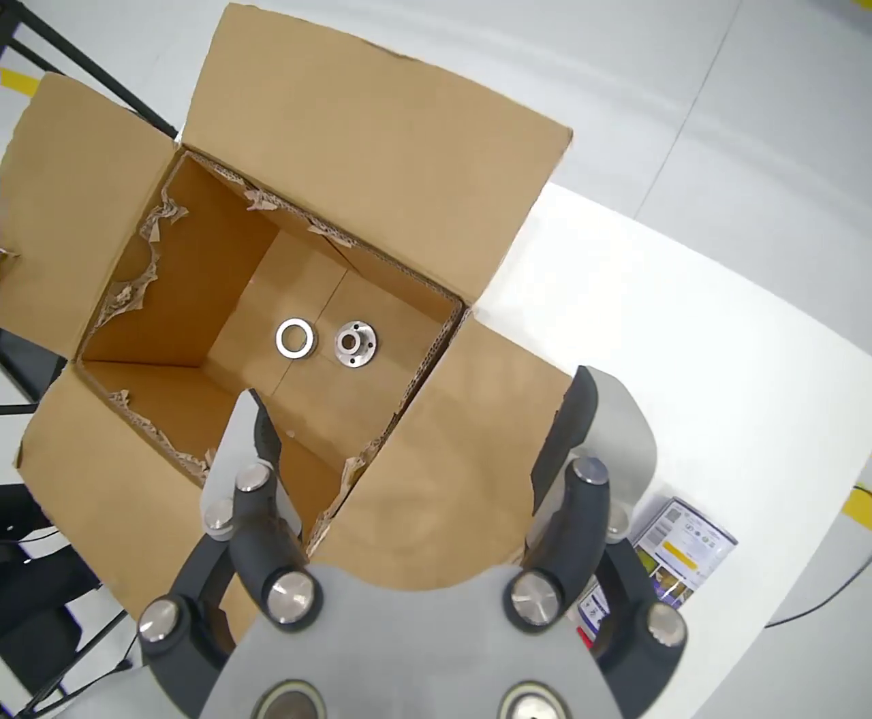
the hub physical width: 5.0 cm
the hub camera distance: 40.3 cm
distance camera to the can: 29.4 cm
